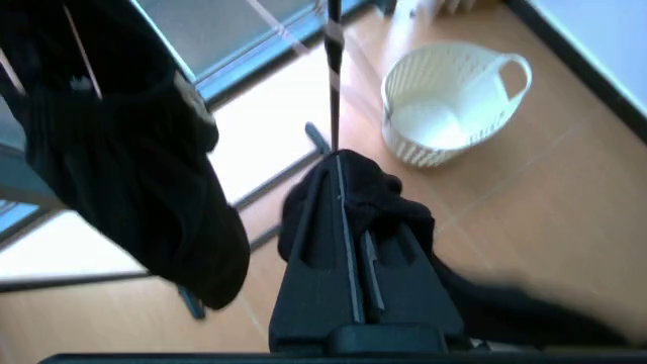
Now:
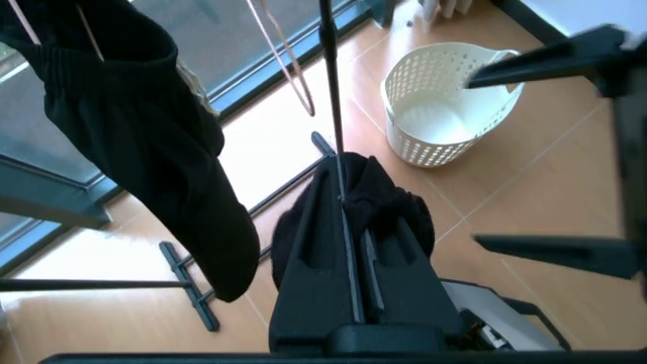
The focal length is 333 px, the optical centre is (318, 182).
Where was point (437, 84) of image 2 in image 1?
[436, 82]
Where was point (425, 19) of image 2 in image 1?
[428, 10]
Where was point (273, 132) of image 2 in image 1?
[266, 121]
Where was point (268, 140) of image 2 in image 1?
[260, 128]
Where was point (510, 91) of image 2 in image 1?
[510, 96]
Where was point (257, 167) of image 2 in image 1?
[248, 156]
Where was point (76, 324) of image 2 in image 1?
[57, 307]
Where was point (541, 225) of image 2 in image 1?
[527, 230]
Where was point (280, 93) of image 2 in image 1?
[273, 80]
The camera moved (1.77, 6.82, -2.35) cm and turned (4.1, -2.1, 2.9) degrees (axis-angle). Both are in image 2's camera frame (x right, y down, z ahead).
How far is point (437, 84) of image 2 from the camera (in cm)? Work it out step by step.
In image 1: (436, 82)
Lens distortion: small
Corrected for the turn = (436, 82) rotated by (-4.1, 2.1, -2.9) degrees = (443, 100)
Disparity in y = 100 - 84 = 16 px
Pixels from centre = 100 - 182 = -82 px
Depth = (focal length · move down - pixels from centre · move ahead) / disparity = (333 · 6.82 - (-82) · (-2.35)) / 16 = (2271.06 - 192.7) / 16 = 2078.36 / 16 = 129.9 cm
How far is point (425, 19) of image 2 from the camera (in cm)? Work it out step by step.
In image 1: (428, 10)
Lens distortion: small
Corrected for the turn = (428, 10) rotated by (-4.1, 2.1, -2.9) degrees = (430, 32)
Disparity in y = 32 - 19 = 13 px
Pixels from centre = 32 - 182 = -150 px
Depth = (focal length · move down - pixels from centre · move ahead) / disparity = (333 · 6.82 - (-150) · (-2.35)) / 13 = (2271.06 - 352.5) / 13 = 1918.56 / 13 = 147.6 cm
